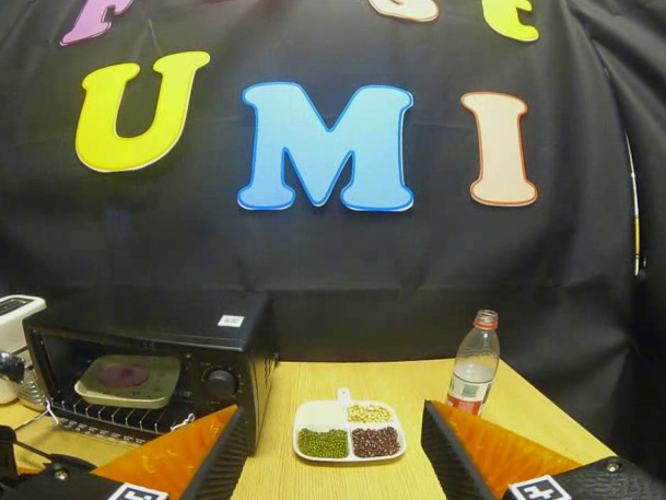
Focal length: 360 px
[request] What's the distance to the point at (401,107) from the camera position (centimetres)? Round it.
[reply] Its depth is about 61 centimetres.
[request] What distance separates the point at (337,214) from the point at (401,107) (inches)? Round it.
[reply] About 11 inches.
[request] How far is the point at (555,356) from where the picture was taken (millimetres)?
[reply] Roughly 680 millimetres from the viewpoint.
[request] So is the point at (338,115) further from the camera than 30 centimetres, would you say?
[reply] Yes
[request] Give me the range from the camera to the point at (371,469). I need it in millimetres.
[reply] 366 millimetres, roughly.
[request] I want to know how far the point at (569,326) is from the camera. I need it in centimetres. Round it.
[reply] It's about 67 centimetres away.
